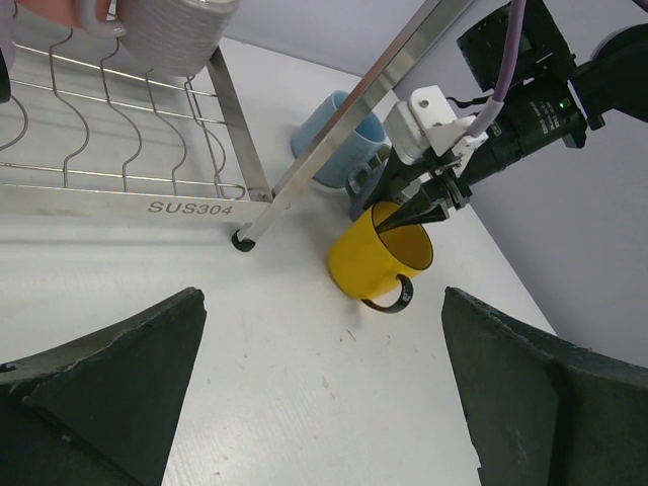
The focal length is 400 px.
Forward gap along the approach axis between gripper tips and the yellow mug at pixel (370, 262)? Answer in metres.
0.167 m.
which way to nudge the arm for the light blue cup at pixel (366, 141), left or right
Right.
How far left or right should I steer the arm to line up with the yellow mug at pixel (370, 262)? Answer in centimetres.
Right: 4.4 cm.
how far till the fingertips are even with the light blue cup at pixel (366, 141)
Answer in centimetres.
32.8 cm.
